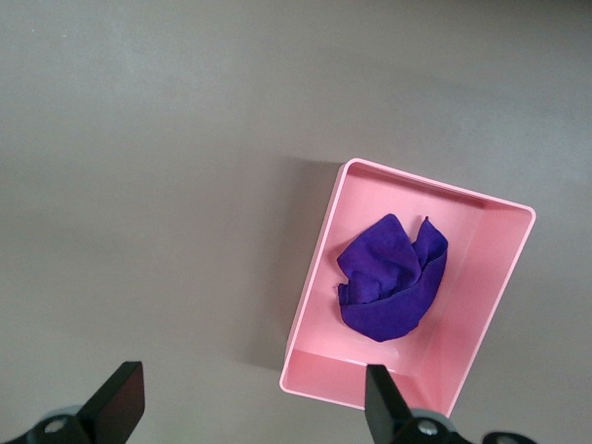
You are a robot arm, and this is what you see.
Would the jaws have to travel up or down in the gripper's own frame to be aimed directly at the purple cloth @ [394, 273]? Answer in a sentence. Move the gripper down.
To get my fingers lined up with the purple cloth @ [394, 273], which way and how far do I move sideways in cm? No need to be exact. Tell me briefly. 18 centimeters to the right or so.
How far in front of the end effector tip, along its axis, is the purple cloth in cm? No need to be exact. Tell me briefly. 38 centimeters.
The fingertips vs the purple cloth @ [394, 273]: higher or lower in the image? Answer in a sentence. The fingertips are lower in the image.
